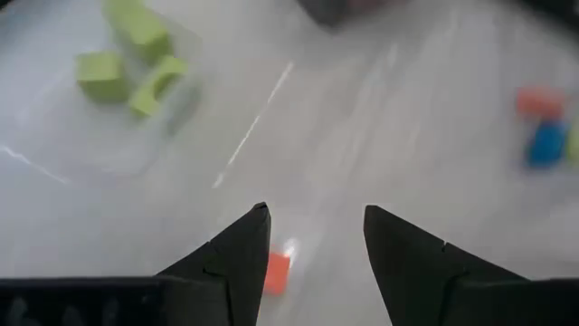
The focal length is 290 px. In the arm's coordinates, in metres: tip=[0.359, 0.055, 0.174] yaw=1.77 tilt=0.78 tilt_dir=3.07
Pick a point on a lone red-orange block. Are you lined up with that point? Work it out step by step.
Lone red-orange block: at (278, 273)
Going straight down, the gripper lands at: (256, 258)
Error right in the image ≈ 0.013 m
Error up in the image ≈ -0.014 m
Image right, in the arm's axes = (cos(yaw), sin(yaw)) = (cos(1.77), sin(1.77)) = (-0.198, 0.980)
Image up, in the arm's axes = (-sin(yaw), cos(yaw)) = (-0.980, -0.198)
Move = error right * image right + error up * image up = 0.013 * (-0.198, 0.980) + (-0.014) * (-0.980, -0.198) = (0.011, 0.016) m
New position = tip + move = (0.359, 0.055) + (0.011, 0.016) = (0.370, 0.071) m
Distance to move = sqrt(0.011^2 + 0.016^2) = 0.019 m
Lined up (within 0.02 m)? 0.019 < 0.02, so yes
